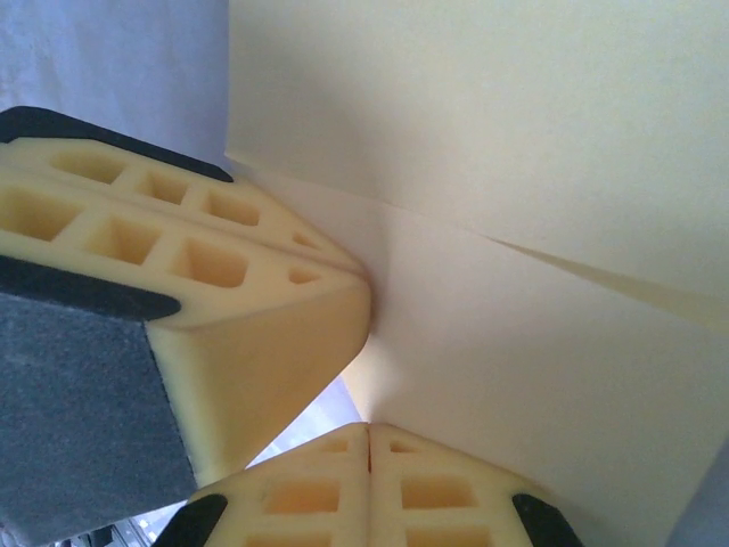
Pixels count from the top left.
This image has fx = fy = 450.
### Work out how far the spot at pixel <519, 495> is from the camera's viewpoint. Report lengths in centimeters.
6.3 cm

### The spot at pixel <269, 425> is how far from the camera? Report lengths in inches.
2.8 in

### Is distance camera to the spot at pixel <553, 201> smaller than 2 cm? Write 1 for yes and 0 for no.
0

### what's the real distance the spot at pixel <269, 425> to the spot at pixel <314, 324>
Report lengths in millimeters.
18 mm

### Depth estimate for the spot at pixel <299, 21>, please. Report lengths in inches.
3.3 in

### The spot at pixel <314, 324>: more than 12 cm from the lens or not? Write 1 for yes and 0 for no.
0

